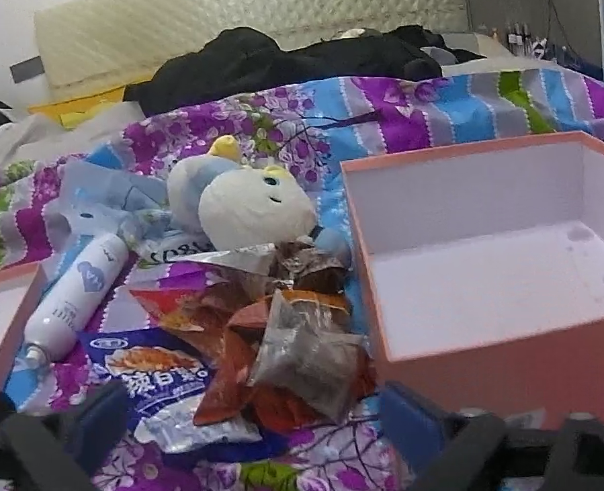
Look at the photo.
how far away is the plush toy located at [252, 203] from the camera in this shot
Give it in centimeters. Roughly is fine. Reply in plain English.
50 centimetres or so.
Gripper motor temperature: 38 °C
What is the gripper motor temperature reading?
The gripper motor temperature reads 38 °C.
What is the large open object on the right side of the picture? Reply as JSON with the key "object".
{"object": "box"}
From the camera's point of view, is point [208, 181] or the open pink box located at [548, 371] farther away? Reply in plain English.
Point [208, 181] is the more distant one.
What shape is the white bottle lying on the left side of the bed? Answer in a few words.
A long cylinder
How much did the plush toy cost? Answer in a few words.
Can't tell from the photo
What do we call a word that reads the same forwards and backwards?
A word that reads the same forwards and backwards is called a palindrome.
